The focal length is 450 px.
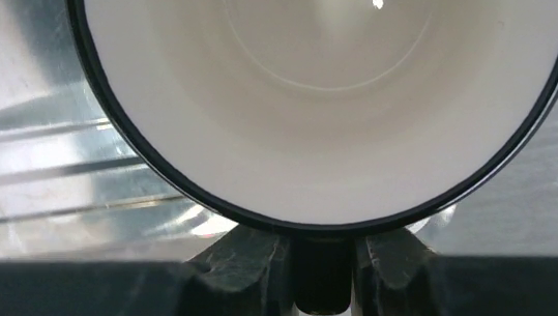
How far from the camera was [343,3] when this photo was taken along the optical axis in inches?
5.98

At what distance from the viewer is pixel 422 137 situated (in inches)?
3.78

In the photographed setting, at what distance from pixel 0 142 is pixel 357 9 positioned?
7.41 inches

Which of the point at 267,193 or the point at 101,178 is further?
the point at 101,178

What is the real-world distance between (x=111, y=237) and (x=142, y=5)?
18.2 centimetres

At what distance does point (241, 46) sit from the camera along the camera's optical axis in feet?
0.48

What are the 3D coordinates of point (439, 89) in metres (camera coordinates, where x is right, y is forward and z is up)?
(0.039, 0.103, 0.016)

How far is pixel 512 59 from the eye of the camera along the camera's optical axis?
0.09 m

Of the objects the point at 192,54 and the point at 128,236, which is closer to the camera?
the point at 192,54

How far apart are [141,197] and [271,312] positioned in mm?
174

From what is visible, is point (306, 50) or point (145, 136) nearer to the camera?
point (145, 136)

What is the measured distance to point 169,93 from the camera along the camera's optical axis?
0.10 metres

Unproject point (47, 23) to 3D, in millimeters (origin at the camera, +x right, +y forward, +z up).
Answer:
(-101, 205, 59)

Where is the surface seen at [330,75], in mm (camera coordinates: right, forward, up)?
(18, 154, 29)

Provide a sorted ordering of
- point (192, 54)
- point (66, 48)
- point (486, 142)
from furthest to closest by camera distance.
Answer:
point (66, 48)
point (192, 54)
point (486, 142)

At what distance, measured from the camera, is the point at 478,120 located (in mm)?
89

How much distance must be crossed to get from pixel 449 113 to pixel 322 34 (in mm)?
72

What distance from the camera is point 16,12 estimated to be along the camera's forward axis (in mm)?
205

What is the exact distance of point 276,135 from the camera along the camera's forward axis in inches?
4.31

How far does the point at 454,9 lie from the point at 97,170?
0.19 meters

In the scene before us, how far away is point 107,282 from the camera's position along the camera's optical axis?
3.5 cm

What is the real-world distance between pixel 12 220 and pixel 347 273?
0.715 ft

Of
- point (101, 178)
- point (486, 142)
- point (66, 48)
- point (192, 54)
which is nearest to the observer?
point (486, 142)
